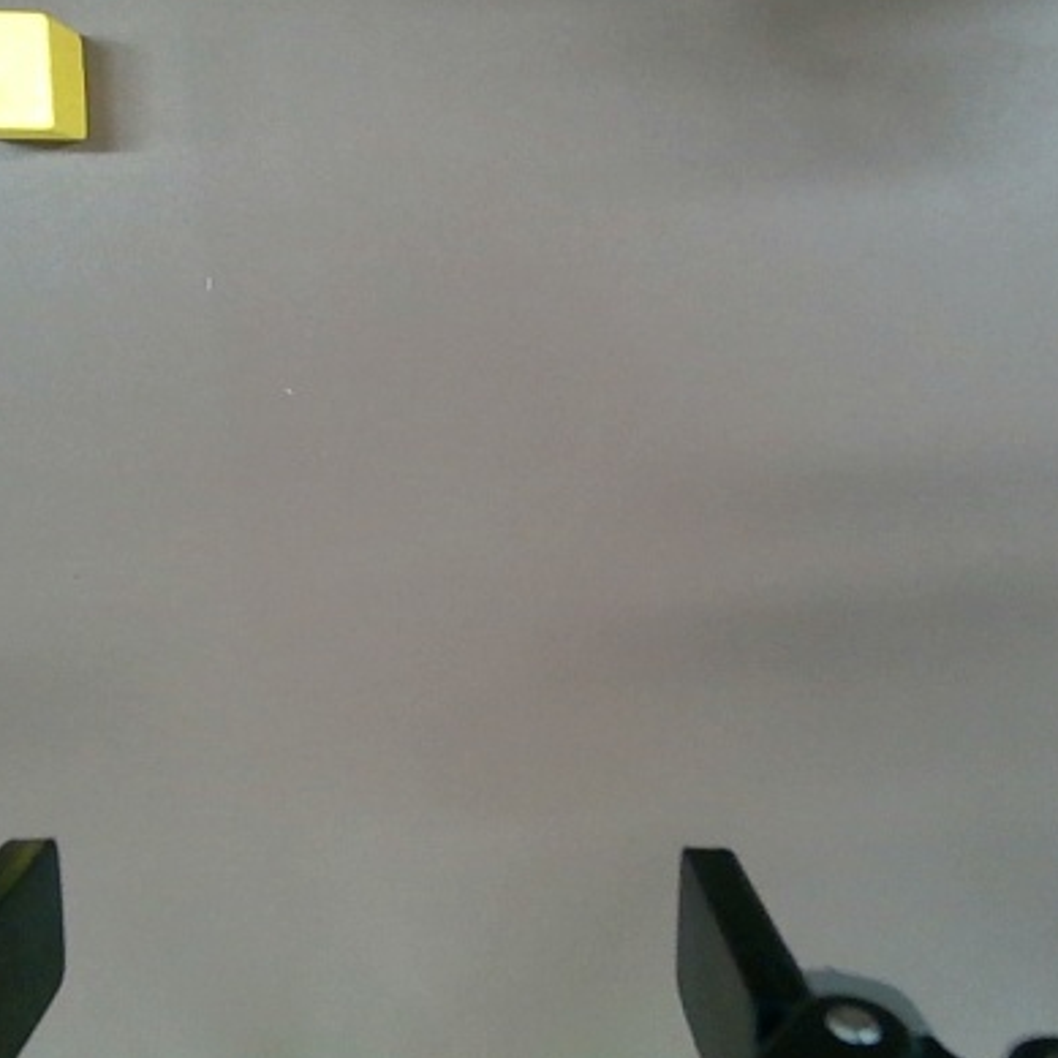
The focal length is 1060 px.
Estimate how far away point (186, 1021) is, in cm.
63.3
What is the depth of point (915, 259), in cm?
53.7
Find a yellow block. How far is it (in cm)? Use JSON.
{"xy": [12, 63], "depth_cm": 45.8}
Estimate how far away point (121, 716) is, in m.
0.588
